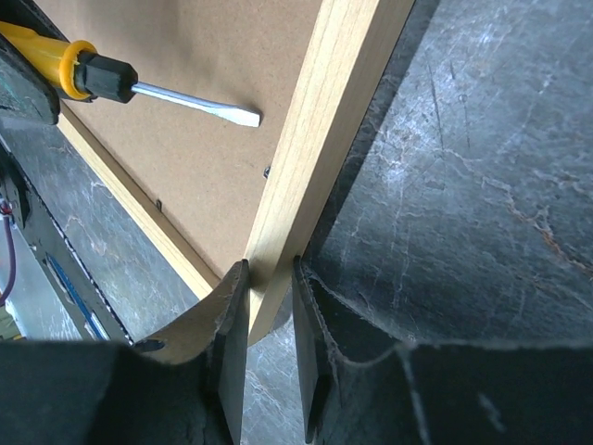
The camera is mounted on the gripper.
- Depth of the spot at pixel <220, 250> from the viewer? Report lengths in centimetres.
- 18.1 cm or so.
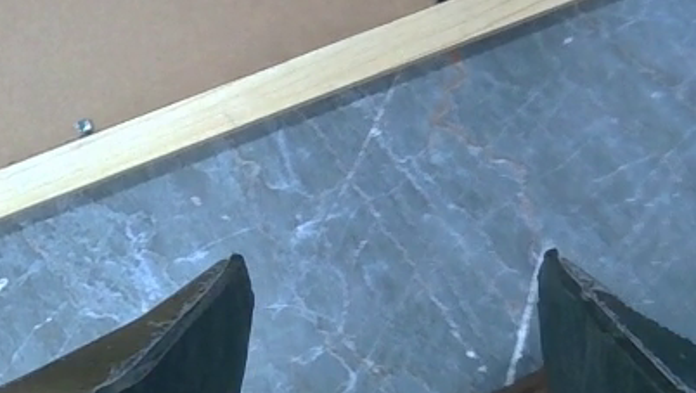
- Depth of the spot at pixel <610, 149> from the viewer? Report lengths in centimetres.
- 27.5 cm or so.
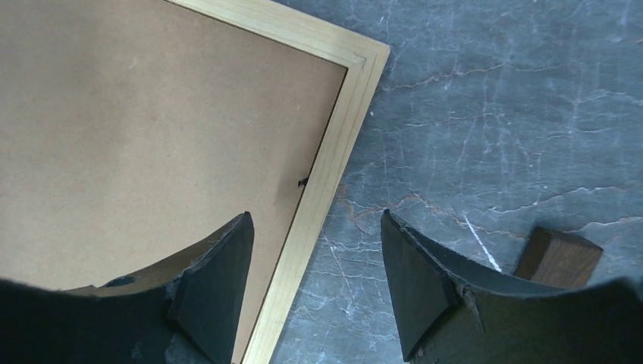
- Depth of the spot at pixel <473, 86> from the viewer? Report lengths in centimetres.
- 16.6 cm or so.
